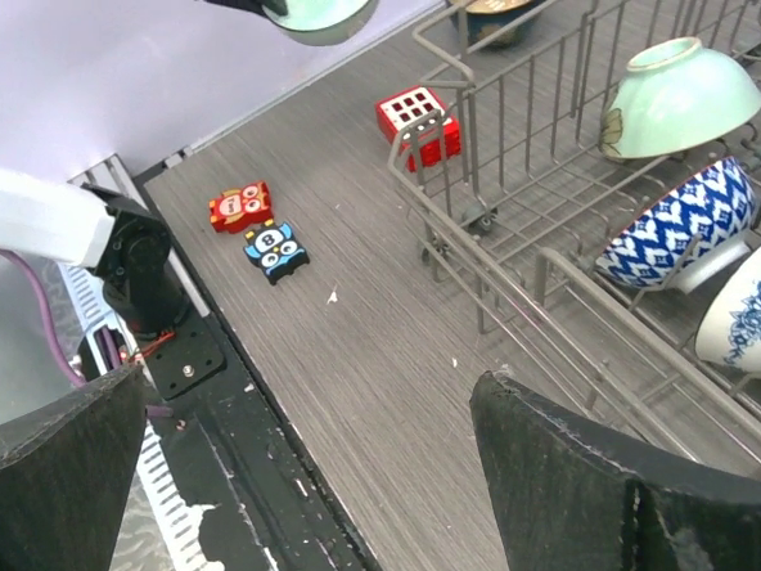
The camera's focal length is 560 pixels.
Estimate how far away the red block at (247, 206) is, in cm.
63.2
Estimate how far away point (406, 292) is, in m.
0.530
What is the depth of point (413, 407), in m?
0.467
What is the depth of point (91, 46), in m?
0.669
